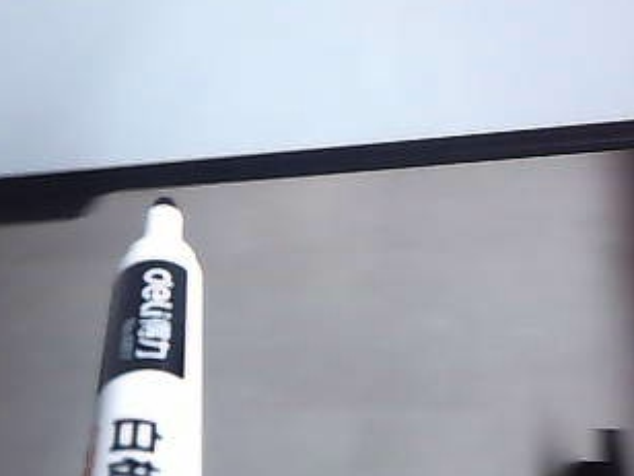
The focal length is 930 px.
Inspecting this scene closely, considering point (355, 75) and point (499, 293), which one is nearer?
point (355, 75)

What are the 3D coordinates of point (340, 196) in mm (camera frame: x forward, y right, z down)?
(1610, 40, -70)

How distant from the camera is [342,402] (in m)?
1.265

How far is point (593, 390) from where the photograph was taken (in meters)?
1.228

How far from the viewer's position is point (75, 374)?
137.2 centimetres

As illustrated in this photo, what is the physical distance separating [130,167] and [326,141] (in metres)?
0.105

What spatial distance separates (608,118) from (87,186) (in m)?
0.265

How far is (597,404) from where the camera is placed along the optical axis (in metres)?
1.209

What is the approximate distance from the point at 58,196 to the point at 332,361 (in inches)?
34.21

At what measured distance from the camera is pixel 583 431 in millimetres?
1181

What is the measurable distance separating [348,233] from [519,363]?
14.73 inches

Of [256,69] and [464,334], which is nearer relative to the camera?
[256,69]

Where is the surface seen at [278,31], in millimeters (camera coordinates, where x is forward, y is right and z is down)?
(437, -18, -96)

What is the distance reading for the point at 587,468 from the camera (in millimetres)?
1058

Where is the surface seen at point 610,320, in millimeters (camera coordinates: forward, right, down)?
(1315, 393, 112)

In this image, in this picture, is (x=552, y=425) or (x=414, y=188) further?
(x=414, y=188)

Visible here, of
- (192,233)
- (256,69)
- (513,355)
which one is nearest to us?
(256,69)

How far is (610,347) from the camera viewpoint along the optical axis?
1.279 metres

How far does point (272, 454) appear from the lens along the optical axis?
47.71 inches

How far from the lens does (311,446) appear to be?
3.980 feet

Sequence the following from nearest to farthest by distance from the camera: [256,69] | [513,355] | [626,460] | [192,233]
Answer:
[256,69] → [626,460] → [513,355] → [192,233]

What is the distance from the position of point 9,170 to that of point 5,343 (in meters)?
1.023

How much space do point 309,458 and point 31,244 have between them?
0.715 metres
